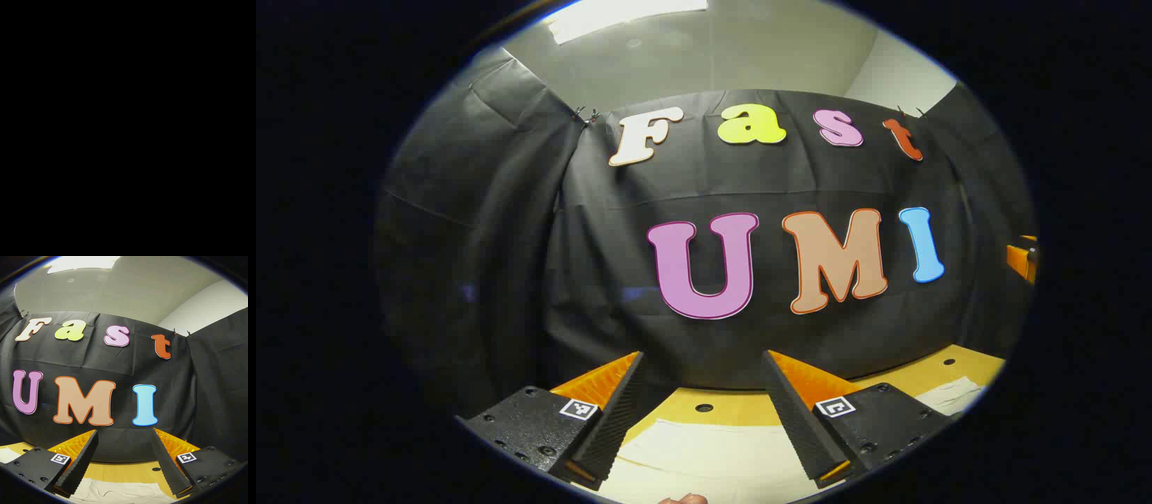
Using depth, how far is the surface at (704, 109) from the table seen at (746, 410)?
[A] 56.8 cm [B] 113.6 cm
-> B
How far is the surface at (596, 358) away from the surface at (736, 334)?
[A] 103.2 cm [B] 49.1 cm
-> B
what depth is the table seen at (746, 410) at
[A] 27.6 cm [B] 48.7 cm
-> B
From the camera's point of view, is the surface at (596, 358) or the surface at (892, 249) farther away?
[A] the surface at (596, 358) [B] the surface at (892, 249)
-> A
Length of the straight line joining the surface at (660, 345) and the surface at (892, 249)?
[A] 147.0 cm [B] 78.0 cm
-> B
What's the as-the-crow-flies distance from the surface at (856, 262) to the surface at (873, 305)?
[A] 23.9 cm [B] 10.7 cm [C] 16.0 cm
-> C
Depth reading at the surface at (873, 305)?
[A] 23.5 cm [B] 10.9 cm [C] 50.7 cm
-> C
Which of these is closer to the viewer: the surface at (704, 109) or the surface at (856, 262)?
[A] the surface at (704, 109) [B] the surface at (856, 262)
-> B
